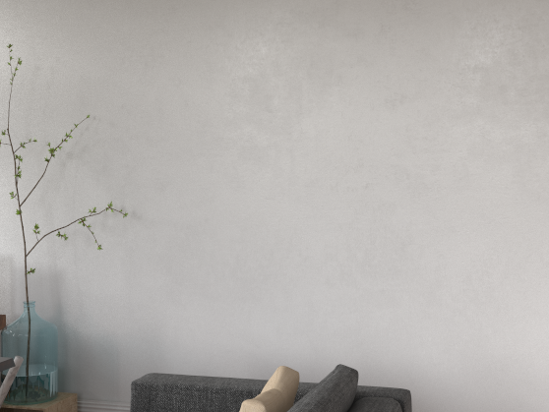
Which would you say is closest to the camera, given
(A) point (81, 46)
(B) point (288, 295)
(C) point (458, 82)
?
(C) point (458, 82)

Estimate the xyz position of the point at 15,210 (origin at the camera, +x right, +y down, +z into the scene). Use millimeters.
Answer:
(-1593, 29, 5371)

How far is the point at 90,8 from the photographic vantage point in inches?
204

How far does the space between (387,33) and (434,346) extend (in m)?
1.68

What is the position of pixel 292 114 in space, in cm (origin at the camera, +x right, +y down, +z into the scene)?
(10, -51, 483)

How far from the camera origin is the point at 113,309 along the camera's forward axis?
519 cm

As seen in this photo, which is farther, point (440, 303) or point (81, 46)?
point (81, 46)

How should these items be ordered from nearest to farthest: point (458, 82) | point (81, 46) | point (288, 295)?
point (458, 82) → point (288, 295) → point (81, 46)

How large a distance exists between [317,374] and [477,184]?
4.45 ft

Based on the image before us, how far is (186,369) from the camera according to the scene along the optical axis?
507 cm

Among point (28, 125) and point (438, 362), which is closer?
point (438, 362)

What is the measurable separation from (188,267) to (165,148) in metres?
0.70

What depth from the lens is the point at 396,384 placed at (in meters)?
4.72

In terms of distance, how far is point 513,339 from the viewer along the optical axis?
4.52 m

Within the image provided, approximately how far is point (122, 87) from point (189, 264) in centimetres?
112

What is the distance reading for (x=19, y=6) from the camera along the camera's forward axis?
5314mm

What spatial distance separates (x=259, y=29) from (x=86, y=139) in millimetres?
1245

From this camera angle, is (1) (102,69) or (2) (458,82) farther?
(1) (102,69)

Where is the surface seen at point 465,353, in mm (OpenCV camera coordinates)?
(1000, 770, 4600)

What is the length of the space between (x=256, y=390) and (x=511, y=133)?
1882mm

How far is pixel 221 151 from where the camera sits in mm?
4958

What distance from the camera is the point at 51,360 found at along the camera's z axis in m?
4.99

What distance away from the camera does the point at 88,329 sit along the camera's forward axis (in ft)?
17.2
